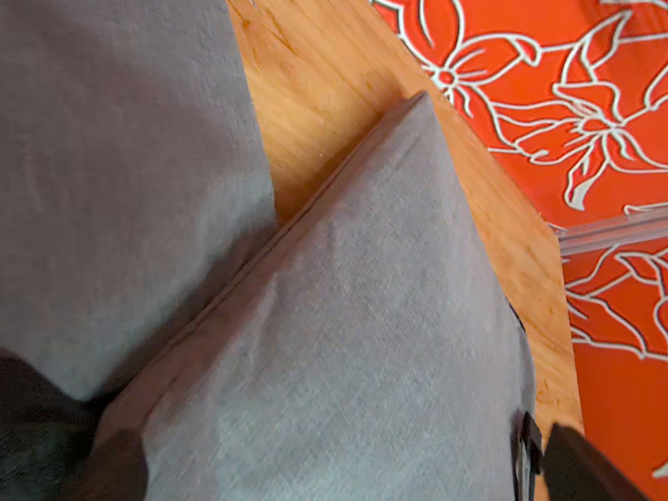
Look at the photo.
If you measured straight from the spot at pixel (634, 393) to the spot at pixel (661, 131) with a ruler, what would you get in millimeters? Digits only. 378
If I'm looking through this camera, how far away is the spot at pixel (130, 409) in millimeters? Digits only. 155
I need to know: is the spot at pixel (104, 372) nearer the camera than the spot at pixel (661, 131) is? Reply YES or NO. YES
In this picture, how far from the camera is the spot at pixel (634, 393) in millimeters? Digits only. 724
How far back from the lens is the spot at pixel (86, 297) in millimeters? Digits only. 152
